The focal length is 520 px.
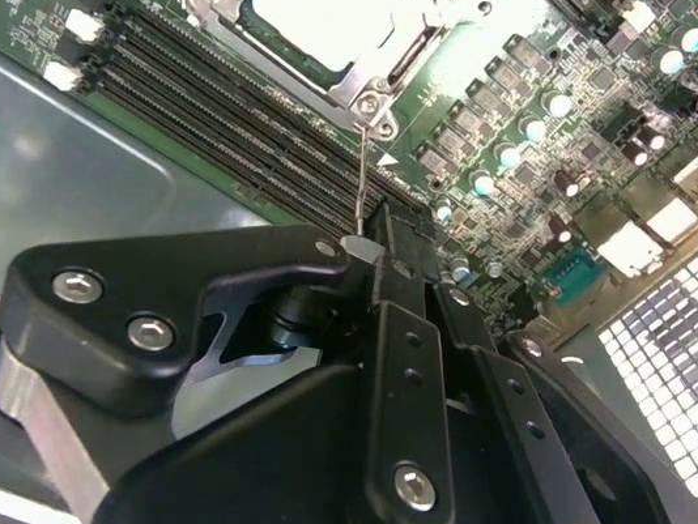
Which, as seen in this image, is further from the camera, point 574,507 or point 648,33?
point 648,33

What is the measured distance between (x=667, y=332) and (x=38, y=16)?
261mm

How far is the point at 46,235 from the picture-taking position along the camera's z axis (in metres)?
0.23

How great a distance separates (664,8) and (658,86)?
1.14 inches

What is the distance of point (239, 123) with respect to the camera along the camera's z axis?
0.21 metres

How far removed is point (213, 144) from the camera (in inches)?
8.48

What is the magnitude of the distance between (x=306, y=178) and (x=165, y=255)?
0.14 meters

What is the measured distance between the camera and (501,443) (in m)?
0.08

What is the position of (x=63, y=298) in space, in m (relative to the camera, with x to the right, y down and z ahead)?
(-0.039, 0.005, 0.071)

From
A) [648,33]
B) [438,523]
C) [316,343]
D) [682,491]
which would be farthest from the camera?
[648,33]

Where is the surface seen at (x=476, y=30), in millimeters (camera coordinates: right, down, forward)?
(47, -86, 189)

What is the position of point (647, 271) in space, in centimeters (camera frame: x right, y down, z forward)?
(12.4, 0.4, 21.0)

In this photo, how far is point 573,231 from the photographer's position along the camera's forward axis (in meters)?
0.23

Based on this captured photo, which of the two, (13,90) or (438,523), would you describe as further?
(13,90)

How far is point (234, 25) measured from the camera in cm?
18.6

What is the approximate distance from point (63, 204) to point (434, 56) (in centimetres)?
16.2

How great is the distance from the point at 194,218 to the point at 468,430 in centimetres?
16.6

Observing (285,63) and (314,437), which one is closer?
(314,437)

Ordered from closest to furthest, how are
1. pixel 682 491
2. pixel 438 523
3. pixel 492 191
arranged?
pixel 438 523 → pixel 682 491 → pixel 492 191

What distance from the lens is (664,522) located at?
0.08 meters

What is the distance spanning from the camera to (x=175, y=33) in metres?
0.19

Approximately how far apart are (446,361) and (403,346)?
21mm

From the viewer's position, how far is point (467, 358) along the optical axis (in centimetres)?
10.3
